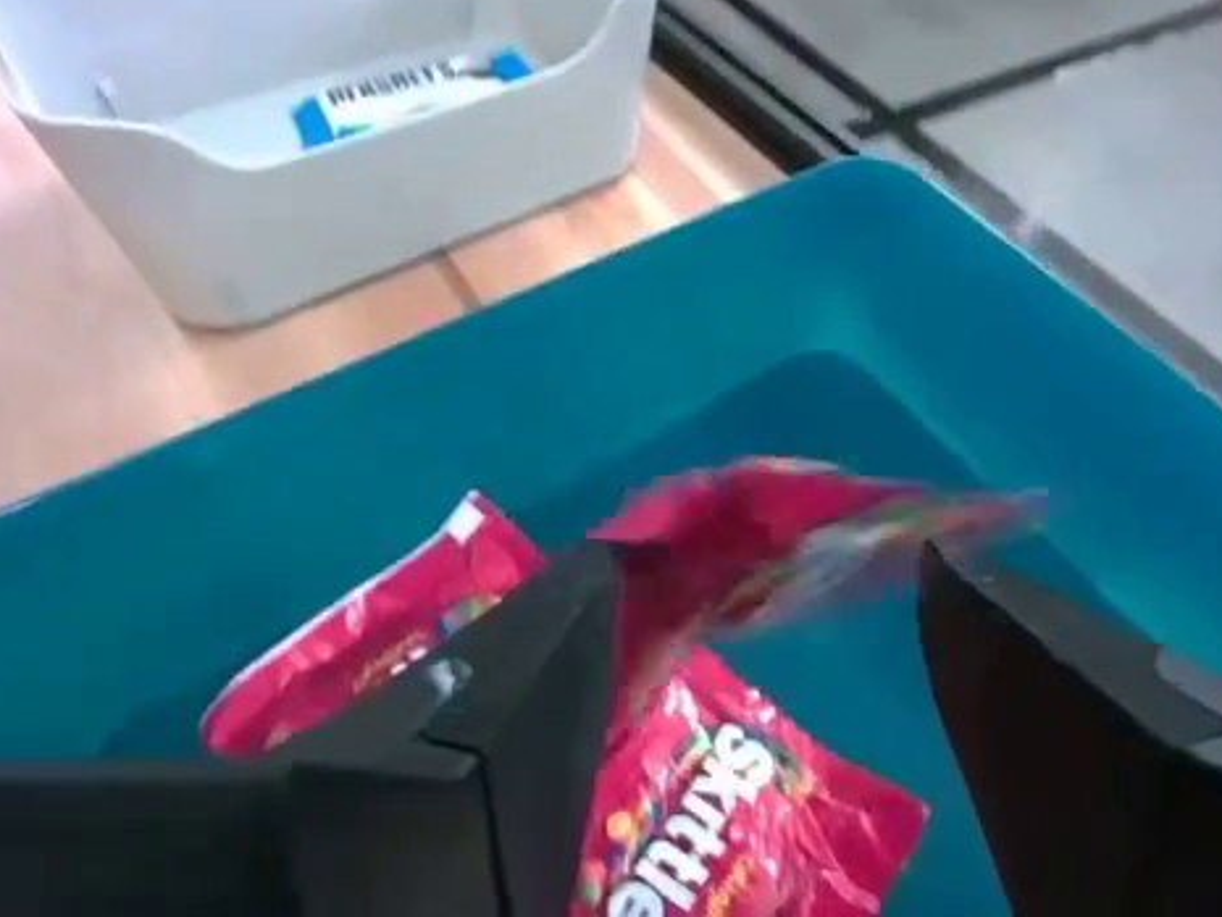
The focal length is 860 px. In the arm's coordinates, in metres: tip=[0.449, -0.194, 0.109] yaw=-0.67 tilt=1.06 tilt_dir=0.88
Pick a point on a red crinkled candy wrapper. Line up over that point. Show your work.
Red crinkled candy wrapper: pixel (745, 826)
Where the gripper would land: (742, 817)
Error right in the image ≈ 0.000 m
Error up in the image ≈ -0.001 m
Image right, in the arm's axes = (cos(yaw), sin(yaw)) = (cos(-0.67), sin(-0.67)) = (0.784, -0.621)
Image up, in the arm's axes = (-sin(yaw), cos(yaw)) = (0.621, 0.784)
Move = error right * image right + error up * image up = 0.000 * (0.784, -0.621) + (-0.001) * (0.621, 0.784) = (-0.001, -0.001) m
Target = tip + move = (0.449, -0.194) + (-0.001, -0.001) = (0.448, -0.195) m
Length of the move = sqrt((-0.001)^2 + (-0.001)^2) = 0.001 m
Lined up to begin with (within 0.02 m)? 0.001 < 0.02, so yes
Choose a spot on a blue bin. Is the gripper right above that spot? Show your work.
Blue bin: pixel (831, 327)
Where the gripper would land: (742, 817)
Error right in the image ≈ 0.031 m
Error up in the image ≈ 0.149 m
Image right, in the arm's axes = (cos(yaw), sin(yaw)) = (cos(-0.67), sin(-0.67)) = (0.784, -0.621)
Image up, in the arm's axes = (-sin(yaw), cos(yaw)) = (0.621, 0.784)
Move = error right * image right + error up * image up = 0.031 * (0.784, -0.621) + 0.149 * (0.621, 0.784) = (0.117, 0.098) m
Target = tip + move = (0.449, -0.194) + (0.117, 0.098) = (0.566, -0.096) m
Length of the move = sqrt(0.117^2 + 0.098^2) = 0.153 m
Lined up (within 0.02 m)? 0.153 >= 0.02, so no
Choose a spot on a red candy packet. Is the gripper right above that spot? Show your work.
Red candy packet: pixel (440, 587)
Where the gripper would land: (742, 817)
Error right in the image ≈ -0.075 m
Error up in the image ≈ 0.054 m
Image right, in the arm's axes = (cos(yaw), sin(yaw)) = (cos(-0.67), sin(-0.67)) = (0.784, -0.621)
Image up, in the arm's axes = (-sin(yaw), cos(yaw)) = (0.621, 0.784)
Move = error right * image right + error up * image up = -0.075 * (0.784, -0.621) + 0.054 * (0.621, 0.784) = (-0.025, 0.089) m
Target = tip + move = (0.449, -0.194) + (-0.025, 0.089) = (0.424, -0.105) m
Length of the move = sqrt((-0.025)^2 + 0.089^2) = 0.092 m
Lined up (within 0.02 m)? 0.092 >= 0.02, so no
